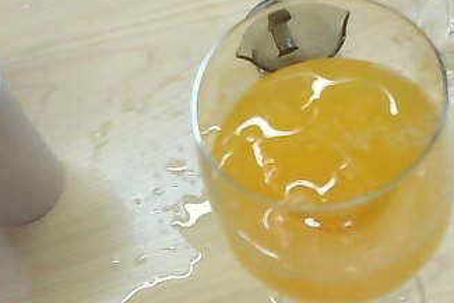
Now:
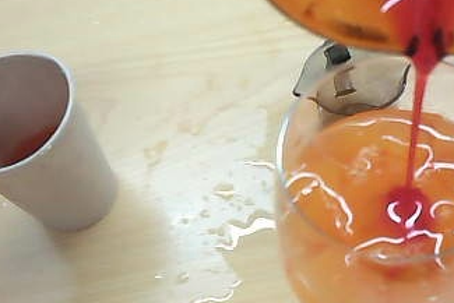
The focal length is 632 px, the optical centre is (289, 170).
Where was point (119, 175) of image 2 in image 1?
[65, 161]
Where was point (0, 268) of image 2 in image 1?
out of view
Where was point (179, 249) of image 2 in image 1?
[134, 230]
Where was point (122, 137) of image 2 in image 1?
[64, 122]
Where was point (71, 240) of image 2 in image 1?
[22, 234]
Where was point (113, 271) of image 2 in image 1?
[68, 260]
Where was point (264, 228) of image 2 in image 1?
hidden
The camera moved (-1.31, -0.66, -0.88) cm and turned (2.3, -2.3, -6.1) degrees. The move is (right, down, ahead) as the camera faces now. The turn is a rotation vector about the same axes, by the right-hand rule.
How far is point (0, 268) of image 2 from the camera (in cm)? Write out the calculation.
Match in image 1: out of view, so can't triangulate
Depth by eye: about 38.8 cm
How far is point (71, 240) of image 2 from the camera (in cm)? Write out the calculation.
Match in image 1: (22, 234)
Lens distortion: small
Corrected for the turn = (22, 234) rotated by (-2.3, 2.3, 6.1) degrees = (44, 231)
Disparity in x = 44 - 71 = -27 px
Pixels from centre = 44 - 289 = -245 px
Depth = (focal length * move right - pixels from centre * move ahead) / disparity = (632 * (-1.31) - (-245) * (-0.88)) / (-27) = (-827.92 - 215.6) / (-27) = -1043.52 / (-27) = 38.6 cm
